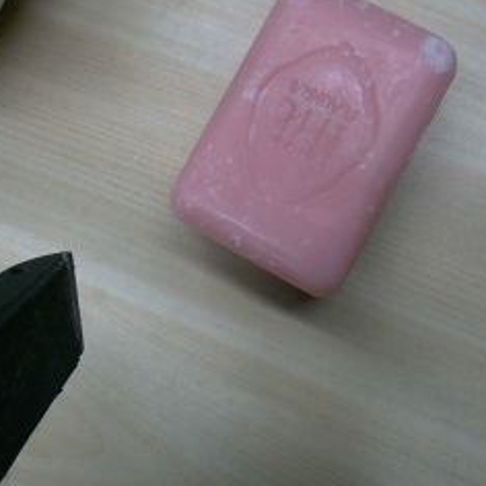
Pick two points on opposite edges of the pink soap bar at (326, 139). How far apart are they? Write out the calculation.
Real size ≈ 5.1 cm
Edge pixels: (230, 87), (396, 177)
Size in pixels = √((396 − 230)² + (177 − 87)²) = 189 px
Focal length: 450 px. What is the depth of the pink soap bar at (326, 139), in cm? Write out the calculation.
Depth = focal length × real size ÷ size in pixels = 450 × 5.1 ÷ 189 = 12.1 cm
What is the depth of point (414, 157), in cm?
14.5
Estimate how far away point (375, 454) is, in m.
0.142
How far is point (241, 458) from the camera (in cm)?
14.6
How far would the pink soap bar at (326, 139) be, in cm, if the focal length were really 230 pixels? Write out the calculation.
Depth = focal length × real size ÷ size in pixels = 230 × 5.1 ÷ 189 = 6.2 cm
